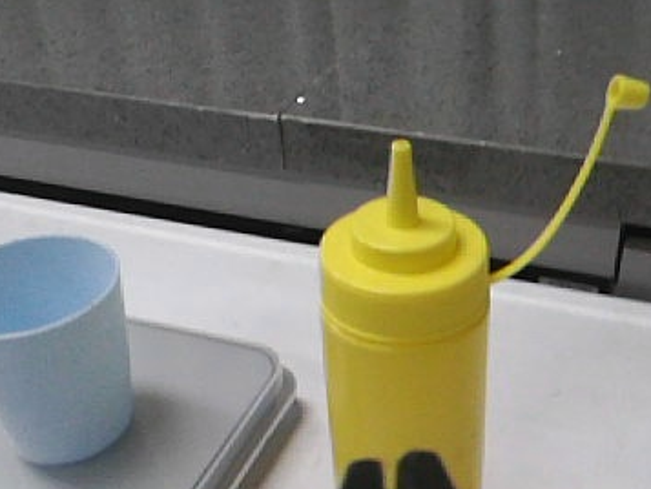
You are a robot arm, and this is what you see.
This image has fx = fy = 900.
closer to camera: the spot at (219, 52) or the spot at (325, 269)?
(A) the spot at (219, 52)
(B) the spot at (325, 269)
(B)
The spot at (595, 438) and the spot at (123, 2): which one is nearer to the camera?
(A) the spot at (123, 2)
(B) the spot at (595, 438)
(B)
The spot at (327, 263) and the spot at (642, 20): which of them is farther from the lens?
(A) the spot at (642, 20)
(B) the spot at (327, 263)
(A)
